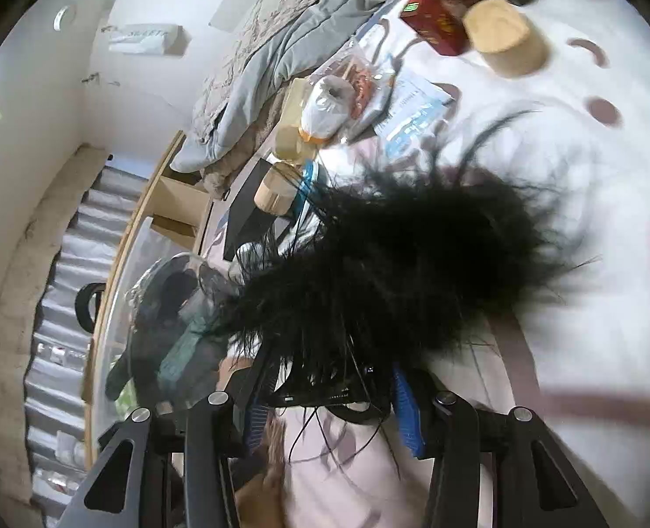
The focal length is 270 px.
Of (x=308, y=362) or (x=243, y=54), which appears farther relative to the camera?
(x=243, y=54)

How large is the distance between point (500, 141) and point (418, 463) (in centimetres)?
15.6

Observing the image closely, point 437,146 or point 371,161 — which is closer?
point 437,146

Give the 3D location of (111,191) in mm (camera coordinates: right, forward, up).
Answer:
(-1101, 1039, 392)

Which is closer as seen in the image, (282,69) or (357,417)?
(357,417)

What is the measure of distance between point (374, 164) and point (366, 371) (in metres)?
0.16

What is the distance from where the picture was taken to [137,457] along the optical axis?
43 millimetres

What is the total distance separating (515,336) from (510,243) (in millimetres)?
37

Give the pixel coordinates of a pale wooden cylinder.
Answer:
(504, 37)

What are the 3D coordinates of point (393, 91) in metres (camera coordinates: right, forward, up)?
(0.059, 0.201, 0.156)

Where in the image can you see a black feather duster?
(399, 261)

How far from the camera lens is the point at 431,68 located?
0.16 m

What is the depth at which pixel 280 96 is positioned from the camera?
600mm

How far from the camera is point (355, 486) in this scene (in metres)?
0.10

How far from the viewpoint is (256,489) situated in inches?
5.71

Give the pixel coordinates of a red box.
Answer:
(439, 15)

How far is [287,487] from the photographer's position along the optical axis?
0.15 metres

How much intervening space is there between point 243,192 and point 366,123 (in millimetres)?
197

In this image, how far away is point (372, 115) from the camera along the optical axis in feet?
0.67

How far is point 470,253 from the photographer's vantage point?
0.299 ft
